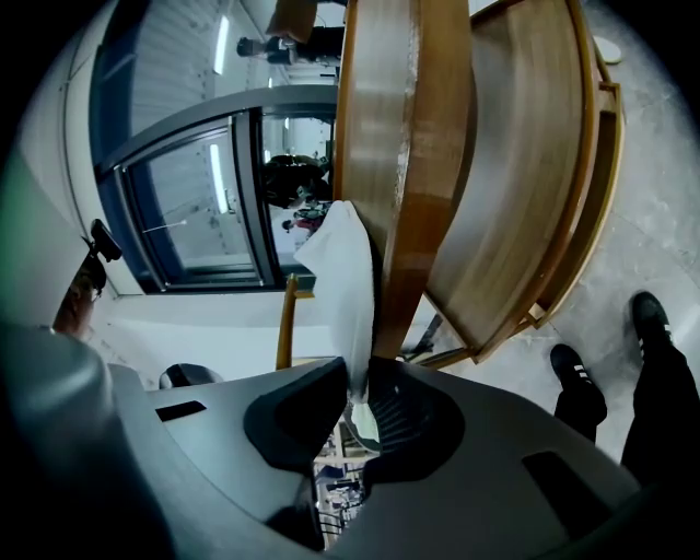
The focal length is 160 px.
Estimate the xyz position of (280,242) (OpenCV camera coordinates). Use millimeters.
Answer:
(-527, -251, 1075)

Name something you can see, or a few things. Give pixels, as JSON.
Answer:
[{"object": "slipper", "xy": [608, 49]}]

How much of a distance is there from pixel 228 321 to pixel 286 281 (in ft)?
1.28

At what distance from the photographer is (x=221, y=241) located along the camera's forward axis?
32.48 inches

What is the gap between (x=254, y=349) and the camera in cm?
81.9

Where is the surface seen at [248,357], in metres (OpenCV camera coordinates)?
(-0.672, 0.494, 0.867)

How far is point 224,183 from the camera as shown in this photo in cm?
58.8

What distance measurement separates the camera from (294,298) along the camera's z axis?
371 mm

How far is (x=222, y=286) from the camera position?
32.76 inches

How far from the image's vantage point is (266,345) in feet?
2.64

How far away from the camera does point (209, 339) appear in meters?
0.72

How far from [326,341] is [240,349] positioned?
525 millimetres

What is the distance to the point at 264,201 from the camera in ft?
2.27
